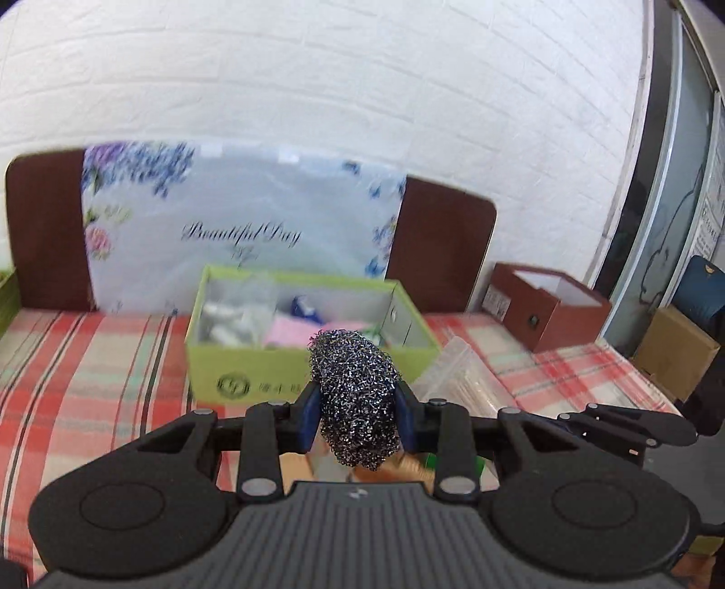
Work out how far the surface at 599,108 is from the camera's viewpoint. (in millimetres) 558 mm
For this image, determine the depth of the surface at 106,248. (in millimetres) 376 mm
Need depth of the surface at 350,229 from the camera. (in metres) 0.504 m
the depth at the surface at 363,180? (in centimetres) 47.2 cm
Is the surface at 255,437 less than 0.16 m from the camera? yep
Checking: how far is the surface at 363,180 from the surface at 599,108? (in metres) 0.663 m
